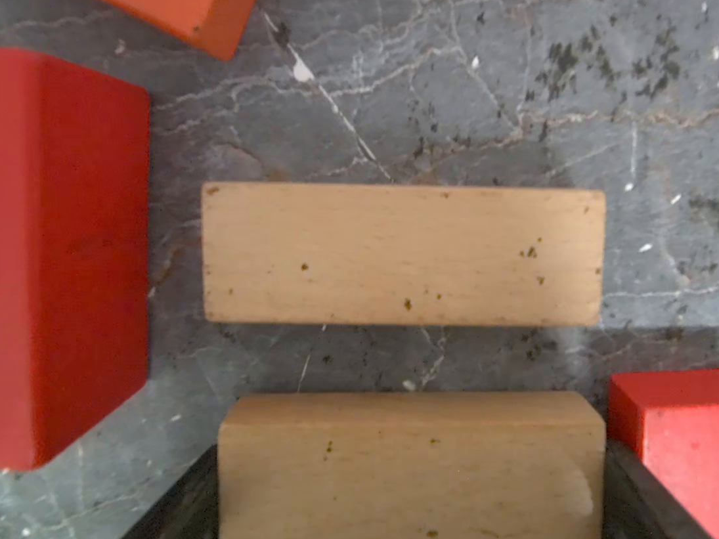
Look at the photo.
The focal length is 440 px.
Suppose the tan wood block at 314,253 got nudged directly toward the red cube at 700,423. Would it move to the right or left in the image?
right
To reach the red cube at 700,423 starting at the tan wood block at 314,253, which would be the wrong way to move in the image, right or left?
left
